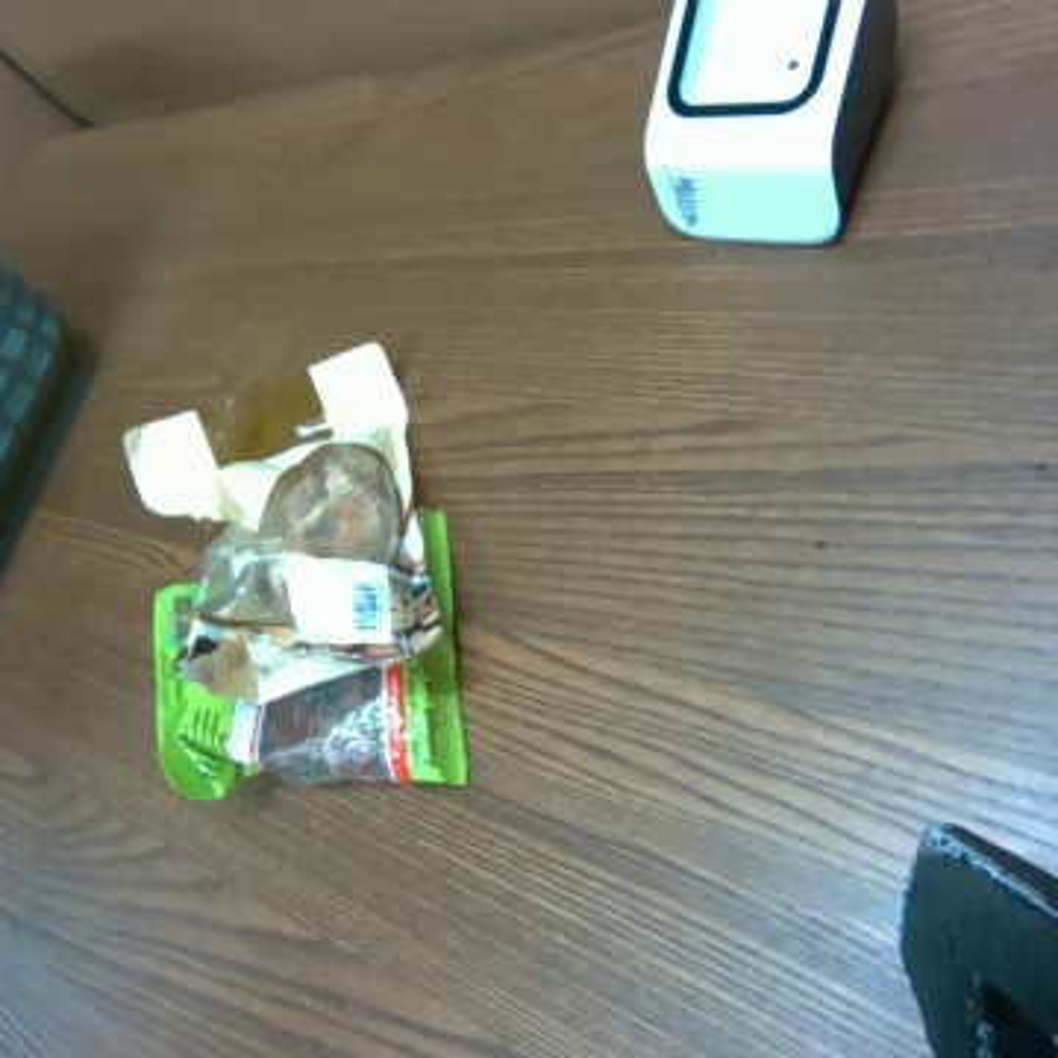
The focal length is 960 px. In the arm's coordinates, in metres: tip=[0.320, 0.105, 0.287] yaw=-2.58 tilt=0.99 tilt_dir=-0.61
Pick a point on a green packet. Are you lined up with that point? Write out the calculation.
Green packet: pixel (365, 730)
Spot straight below the gripper: (881, 954)
Error right in the picture: about -0.200 m
Error up in the picture: about 0.096 m
Picture right, in the arm's axes = (cos(yaw), sin(yaw)) = (cos(-2.58), sin(-2.58)) = (-0.846, -0.533)
Picture up, in the arm's axes = (-sin(yaw), cos(yaw)) = (0.533, -0.846)
Move = error right * picture right + error up * picture up = -0.200 * (-0.846, -0.533) + 0.096 * (0.533, -0.846) = (0.220, 0.025) m
Goal = tip + move = (0.320, 0.105) + (0.220, 0.025) = (0.540, 0.130) m
Distance to move = sqrt(0.220^2 + 0.025^2) = 0.221 m
Lined up (within 0.02 m)? 0.221 >= 0.02, so no
